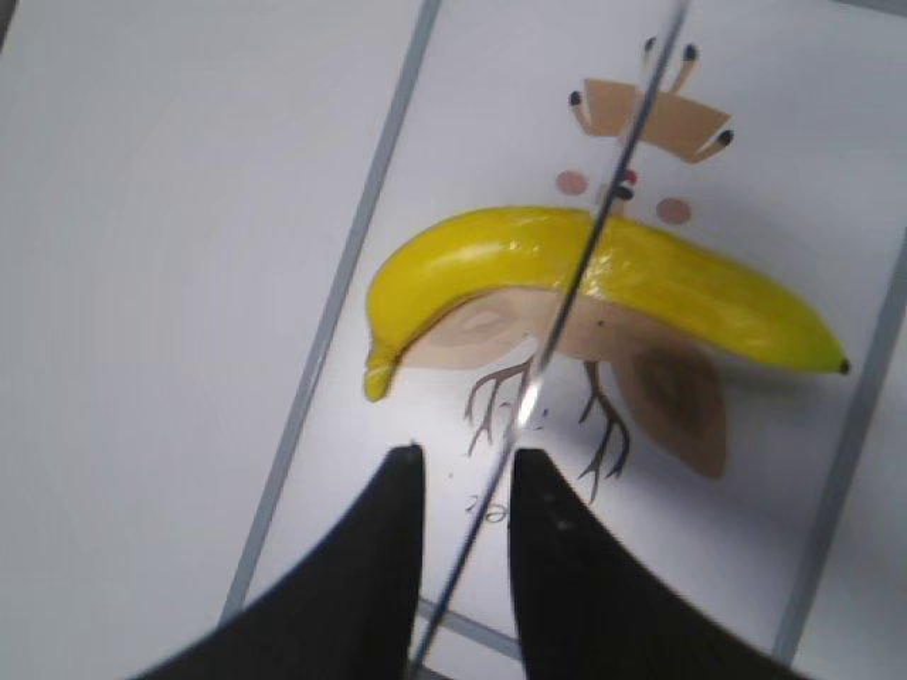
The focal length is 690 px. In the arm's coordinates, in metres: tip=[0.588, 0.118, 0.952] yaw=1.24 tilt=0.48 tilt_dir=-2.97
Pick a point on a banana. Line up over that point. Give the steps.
Banana: at (474, 254)
Spot straight below the gripper: (565, 420)
Gap right in the image ≈ -0.031 m
Gap up in the image ≈ 0.066 m
Image right, in the arm's axes = (cos(yaw), sin(yaw)) = (cos(1.24), sin(1.24)) = (0.325, 0.946)
Image up, in the arm's axes = (-sin(yaw), cos(yaw)) = (-0.946, 0.325)
Move = gap right × image right + gap up × image up = -0.031 × (0.325, 0.946) + 0.066 × (-0.946, 0.325) = (-0.073, -0.008) m
Goal = tip + move = (0.588, 0.118) + (-0.073, -0.008) = (0.515, 0.110) m
Distance to move = √((-0.073)² + (-0.008)²) = 0.073 m
Lined up to begin with (within 0.02 m)? 0.073 ≥ 0.02, so no
